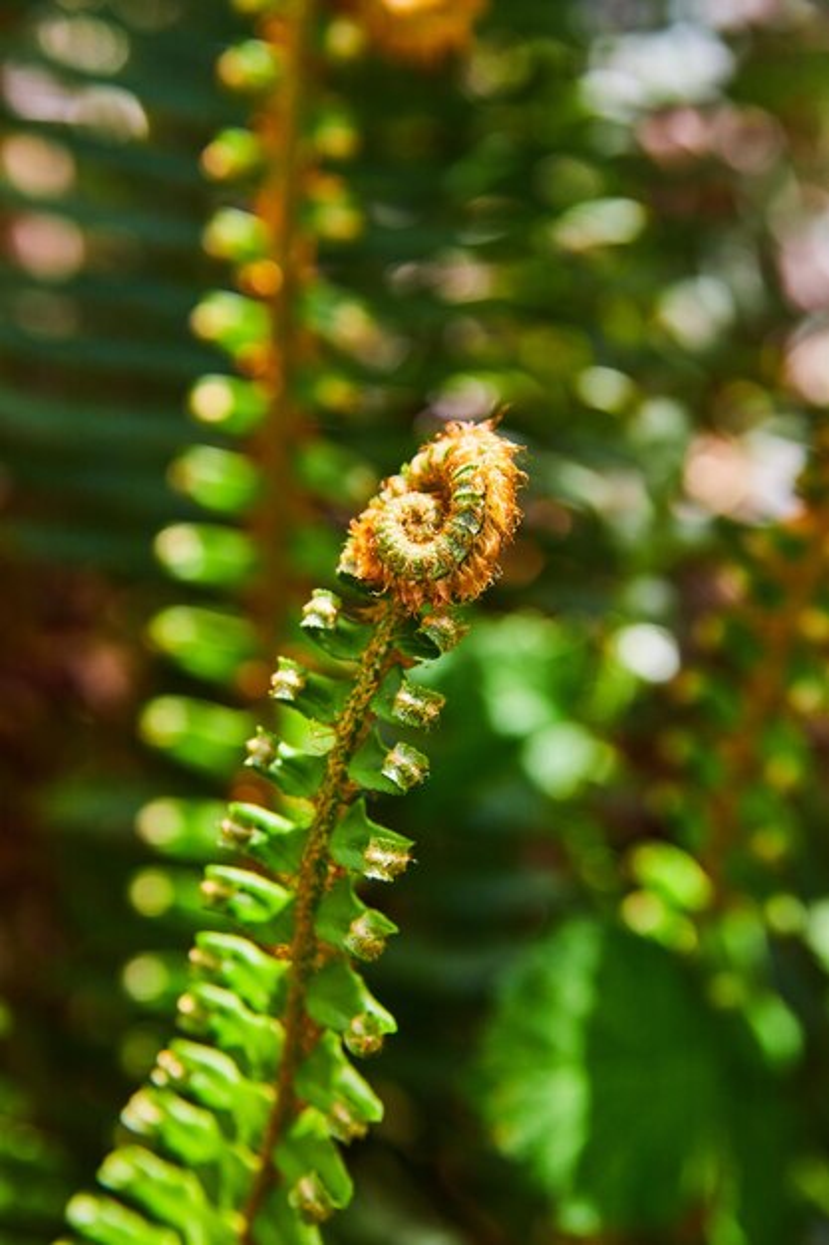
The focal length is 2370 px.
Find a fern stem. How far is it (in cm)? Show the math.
Position in the image: (313, 893)
Edges: (247, 1240), (390, 601)
Span in the image = √((390 - 247)² + (1240 - 601)²) = 655 px
Real span ≈ 8.0 cm
Distance from the camera = focal length × real span / span in the image = 2370 × 8.0 / 655 = 28.9 cm
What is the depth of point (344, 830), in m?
0.294
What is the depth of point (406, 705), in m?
0.284
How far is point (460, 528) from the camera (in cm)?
27.6
